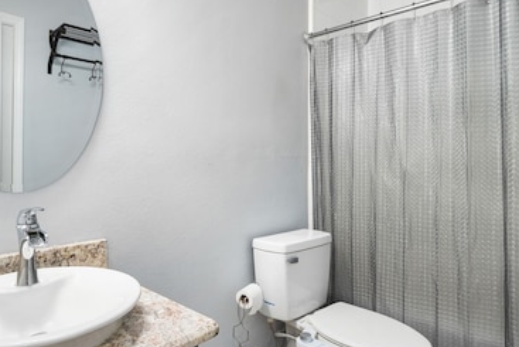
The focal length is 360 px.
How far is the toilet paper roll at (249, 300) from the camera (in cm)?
153.1
